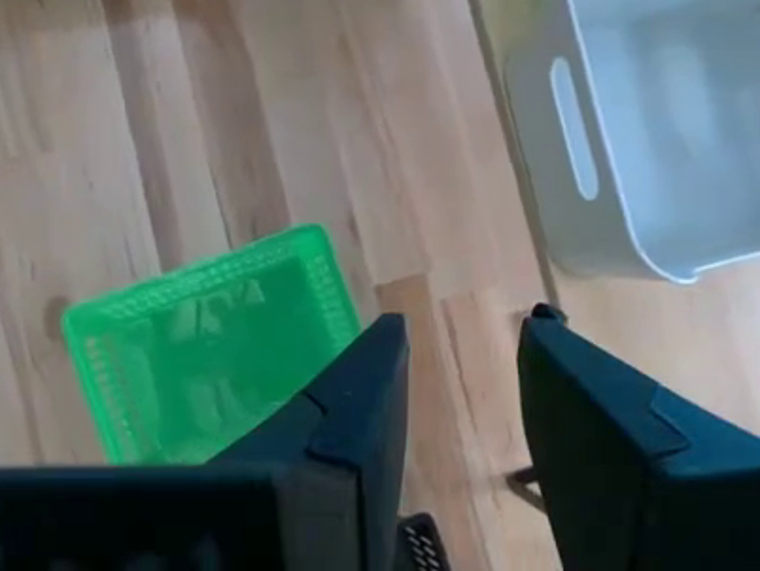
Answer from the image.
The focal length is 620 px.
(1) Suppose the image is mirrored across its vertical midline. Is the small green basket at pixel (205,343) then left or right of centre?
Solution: Right
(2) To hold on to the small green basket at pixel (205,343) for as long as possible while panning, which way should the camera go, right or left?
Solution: Left
